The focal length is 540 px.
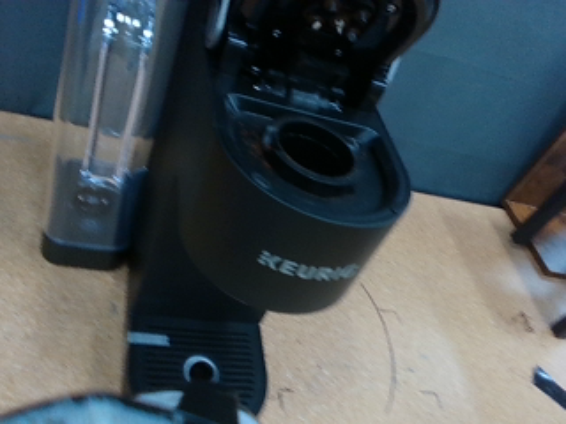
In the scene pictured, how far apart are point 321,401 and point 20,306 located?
28.0 centimetres

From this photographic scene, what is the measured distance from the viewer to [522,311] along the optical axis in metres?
0.73

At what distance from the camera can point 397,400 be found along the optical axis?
1.793 feet

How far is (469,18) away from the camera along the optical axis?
708mm

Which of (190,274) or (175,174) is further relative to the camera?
(190,274)

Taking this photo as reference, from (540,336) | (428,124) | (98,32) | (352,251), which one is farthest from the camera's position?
(428,124)

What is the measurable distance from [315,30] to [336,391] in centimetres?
35.4

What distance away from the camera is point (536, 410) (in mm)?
611

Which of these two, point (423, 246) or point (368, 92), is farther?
point (423, 246)

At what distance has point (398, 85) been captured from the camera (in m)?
0.74

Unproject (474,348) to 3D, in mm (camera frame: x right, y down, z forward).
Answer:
(216, 163, 644)

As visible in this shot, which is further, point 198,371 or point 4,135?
point 4,135

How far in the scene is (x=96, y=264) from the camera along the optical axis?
1.677ft

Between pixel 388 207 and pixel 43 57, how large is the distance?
47.1 centimetres

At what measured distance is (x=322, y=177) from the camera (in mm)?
285

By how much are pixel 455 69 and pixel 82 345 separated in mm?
586

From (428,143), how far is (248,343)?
0.47m

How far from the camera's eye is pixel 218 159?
0.895 feet

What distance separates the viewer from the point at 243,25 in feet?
1.00

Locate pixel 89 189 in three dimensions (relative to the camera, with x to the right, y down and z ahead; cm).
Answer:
(-17.0, -1.8, 45.7)

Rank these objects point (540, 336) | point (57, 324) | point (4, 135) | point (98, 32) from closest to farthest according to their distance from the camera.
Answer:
point (98, 32) → point (57, 324) → point (4, 135) → point (540, 336)

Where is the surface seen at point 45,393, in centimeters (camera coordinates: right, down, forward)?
(-19.0, 14.0, 42.1)

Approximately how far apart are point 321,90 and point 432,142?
52.6 centimetres
